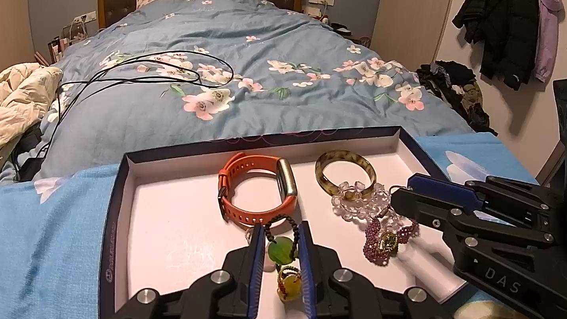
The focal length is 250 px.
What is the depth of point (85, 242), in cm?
14.7
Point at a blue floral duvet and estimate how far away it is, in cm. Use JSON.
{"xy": [299, 77], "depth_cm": 68.3}
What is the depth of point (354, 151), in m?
0.26
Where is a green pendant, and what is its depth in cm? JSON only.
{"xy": [279, 249], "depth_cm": 12.1}
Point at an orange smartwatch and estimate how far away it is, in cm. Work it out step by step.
Location: (240, 163)
Endpoints: (218, 188), (296, 190)
Size in pixels = √((296 − 218)² + (190 − 188)²) = 78 px
Real size ≈ 6.1 cm
Depth = focal length × real size ÷ size in pixels = 250 × 6.1 ÷ 78 = 19.6 cm
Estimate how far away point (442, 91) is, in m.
1.26
